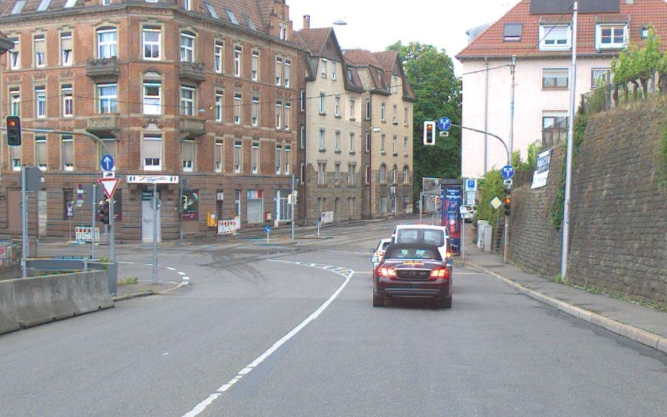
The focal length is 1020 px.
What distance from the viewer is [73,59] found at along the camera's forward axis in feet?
246

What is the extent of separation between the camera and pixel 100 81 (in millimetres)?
73227

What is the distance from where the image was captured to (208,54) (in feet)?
253

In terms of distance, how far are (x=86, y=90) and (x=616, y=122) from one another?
171ft

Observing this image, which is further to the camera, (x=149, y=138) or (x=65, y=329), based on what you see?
(x=149, y=138)

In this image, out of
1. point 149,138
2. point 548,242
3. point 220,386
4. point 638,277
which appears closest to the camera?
point 220,386

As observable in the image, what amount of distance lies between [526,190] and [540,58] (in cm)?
2473

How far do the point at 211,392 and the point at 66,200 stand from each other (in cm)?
6843

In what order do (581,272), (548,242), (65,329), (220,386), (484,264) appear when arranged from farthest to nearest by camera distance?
(484,264) > (548,242) > (581,272) > (65,329) > (220,386)

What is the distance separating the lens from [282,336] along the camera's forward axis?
52.4 feet

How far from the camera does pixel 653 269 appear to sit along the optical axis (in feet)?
71.2

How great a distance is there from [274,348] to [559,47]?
2379 inches

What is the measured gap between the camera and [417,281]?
73.4ft

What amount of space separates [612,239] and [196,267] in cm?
2692

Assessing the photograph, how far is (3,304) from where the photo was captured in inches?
691

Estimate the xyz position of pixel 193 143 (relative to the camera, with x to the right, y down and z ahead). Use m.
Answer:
(-10.11, -4.46, 75.37)

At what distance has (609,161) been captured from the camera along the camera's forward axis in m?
29.2

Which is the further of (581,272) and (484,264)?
(484,264)

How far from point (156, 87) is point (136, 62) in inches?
80.4

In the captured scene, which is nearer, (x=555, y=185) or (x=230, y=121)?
(x=555, y=185)

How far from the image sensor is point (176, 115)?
72.9 m

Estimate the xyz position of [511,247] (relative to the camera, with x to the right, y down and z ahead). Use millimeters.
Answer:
(8696, 1829, 49364)

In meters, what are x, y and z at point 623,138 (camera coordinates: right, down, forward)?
(7.96, -1.82, 27.62)
